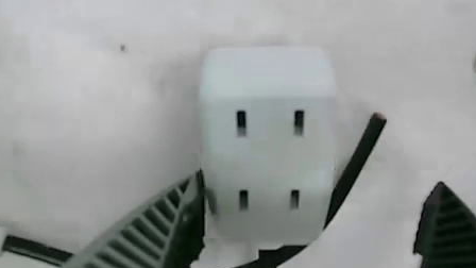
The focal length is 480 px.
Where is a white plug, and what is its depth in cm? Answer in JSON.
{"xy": [268, 97], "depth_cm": 10.3}
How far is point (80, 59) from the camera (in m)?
0.117
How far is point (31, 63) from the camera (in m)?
0.117
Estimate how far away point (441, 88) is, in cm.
12.6
